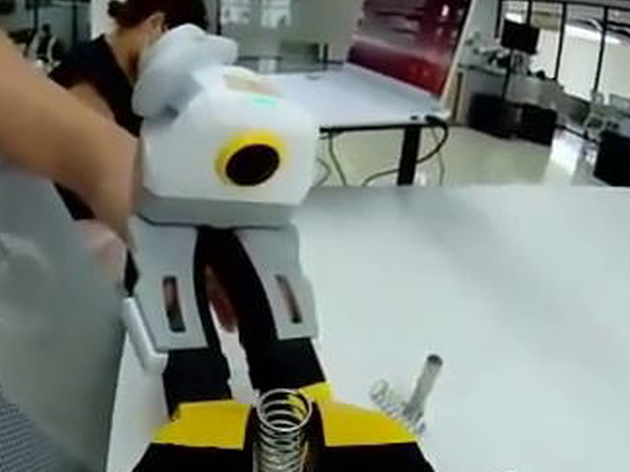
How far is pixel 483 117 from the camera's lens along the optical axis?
4564 mm

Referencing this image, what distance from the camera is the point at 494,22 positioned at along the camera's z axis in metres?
5.390

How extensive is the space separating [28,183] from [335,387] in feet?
0.960

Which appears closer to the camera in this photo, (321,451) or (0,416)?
(321,451)

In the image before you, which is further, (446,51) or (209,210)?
(446,51)

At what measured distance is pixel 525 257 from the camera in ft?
1.713

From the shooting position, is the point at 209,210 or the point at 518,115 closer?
the point at 209,210

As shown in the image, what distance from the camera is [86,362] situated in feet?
0.900

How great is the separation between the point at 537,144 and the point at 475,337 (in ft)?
16.550

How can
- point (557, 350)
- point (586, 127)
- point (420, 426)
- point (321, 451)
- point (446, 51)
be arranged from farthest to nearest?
point (586, 127)
point (446, 51)
point (557, 350)
point (420, 426)
point (321, 451)

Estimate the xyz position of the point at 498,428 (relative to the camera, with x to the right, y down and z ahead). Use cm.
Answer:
(14.7, 14.9, 27.5)

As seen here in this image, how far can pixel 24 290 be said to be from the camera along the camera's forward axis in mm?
234

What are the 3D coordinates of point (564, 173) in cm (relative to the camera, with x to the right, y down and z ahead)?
(258.5, -61.1, 365.9)

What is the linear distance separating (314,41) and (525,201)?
213.05 inches

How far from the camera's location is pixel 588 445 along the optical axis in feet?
0.822

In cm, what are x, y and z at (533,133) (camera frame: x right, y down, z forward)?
(268.9, -121.6, 442.4)

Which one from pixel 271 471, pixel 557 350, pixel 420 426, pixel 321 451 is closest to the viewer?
pixel 321 451

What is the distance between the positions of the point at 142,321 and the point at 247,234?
0.066m

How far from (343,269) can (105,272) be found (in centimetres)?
25.2

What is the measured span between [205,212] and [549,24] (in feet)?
21.737

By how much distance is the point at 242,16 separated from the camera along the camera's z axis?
5161 millimetres

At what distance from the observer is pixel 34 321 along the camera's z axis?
23.4cm

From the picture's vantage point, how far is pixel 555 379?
0.320m
